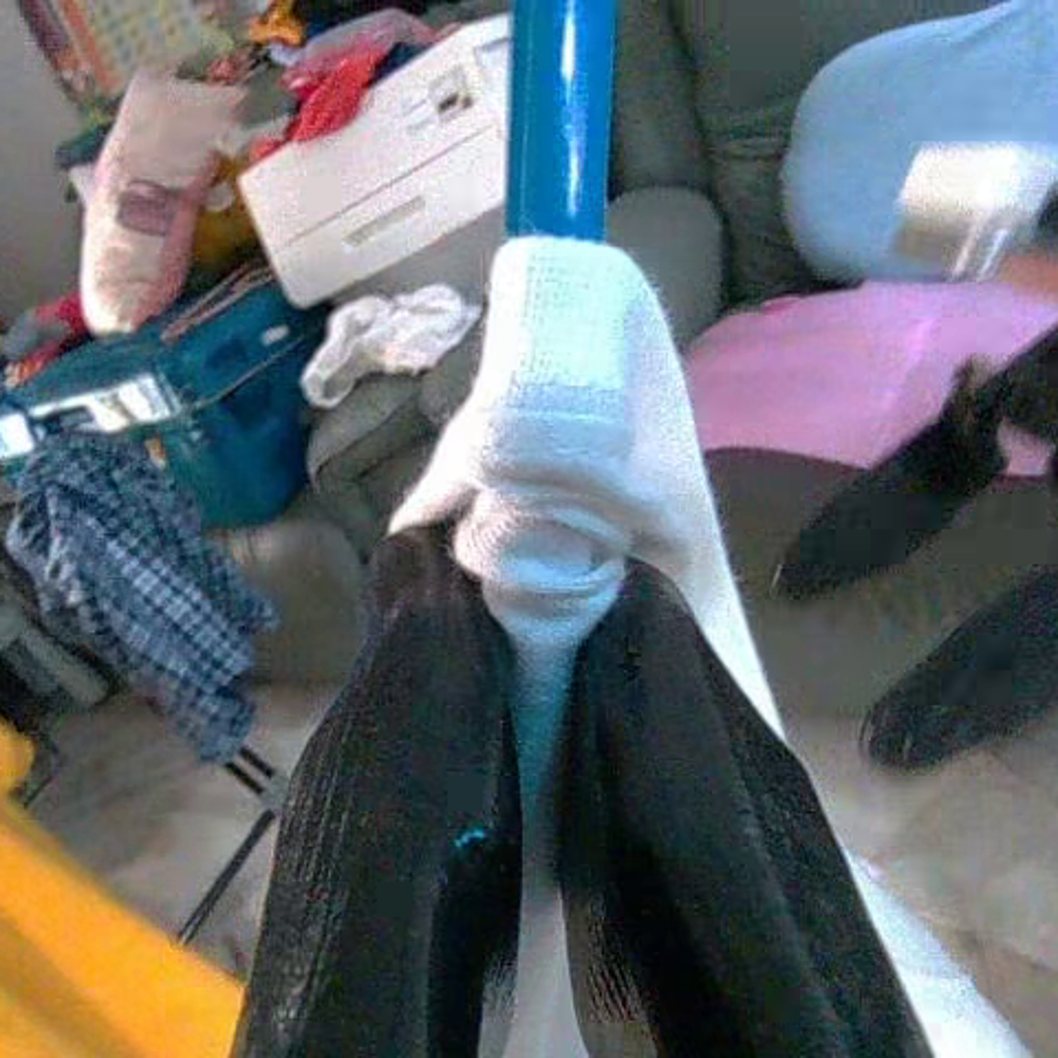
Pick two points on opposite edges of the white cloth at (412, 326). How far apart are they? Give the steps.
True size ≈ 21.3 cm
Edge pixels: (307, 367), (470, 304)
Size in the image = √((470 - 307)² + (367 - 304)²) = 175 px
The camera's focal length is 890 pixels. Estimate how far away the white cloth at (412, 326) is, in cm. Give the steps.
Depth = focal length · true size / size in the image = 890 · 21.3 / 175 = 108.3 cm
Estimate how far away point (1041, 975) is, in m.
0.823
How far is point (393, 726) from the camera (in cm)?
6.4
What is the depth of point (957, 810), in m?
0.956
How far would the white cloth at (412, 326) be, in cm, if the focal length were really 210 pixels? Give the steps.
Depth = focal length · true size / size in the image = 210 · 21.3 / 175 = 25.6 cm
